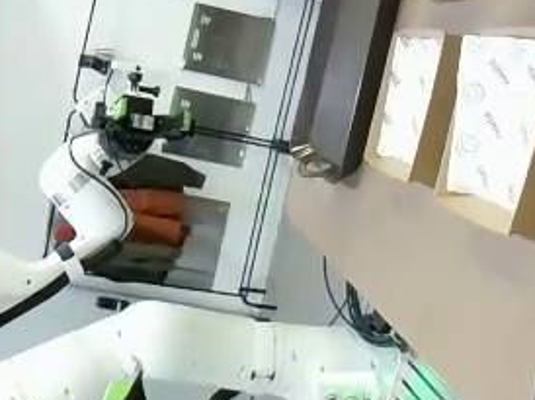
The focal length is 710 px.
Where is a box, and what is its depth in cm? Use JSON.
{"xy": [522, 79], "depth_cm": 49.6}
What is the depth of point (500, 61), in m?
0.53
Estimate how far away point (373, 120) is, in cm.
82.0
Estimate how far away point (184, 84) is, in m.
4.30
